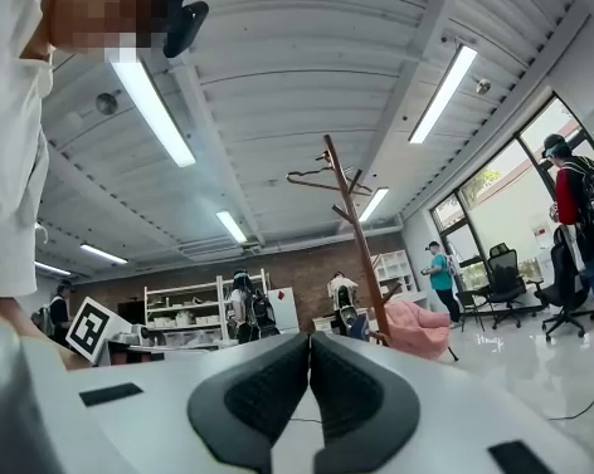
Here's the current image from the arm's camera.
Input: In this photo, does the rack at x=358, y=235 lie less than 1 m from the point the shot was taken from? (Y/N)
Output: Y
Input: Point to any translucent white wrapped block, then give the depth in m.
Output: I can't see the translucent white wrapped block here.
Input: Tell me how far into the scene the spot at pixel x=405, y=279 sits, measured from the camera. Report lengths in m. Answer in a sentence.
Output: The spot at pixel x=405, y=279 sits 4.29 m from the camera.
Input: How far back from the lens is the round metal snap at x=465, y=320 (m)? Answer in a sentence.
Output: I can't answer that: there isn't a round metal snap in the photo.
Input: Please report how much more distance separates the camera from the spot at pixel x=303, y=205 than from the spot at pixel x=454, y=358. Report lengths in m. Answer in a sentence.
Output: Relative to the camera, the spot at pixel x=303, y=205 is deeper than the spot at pixel x=454, y=358 by 2.16 m.
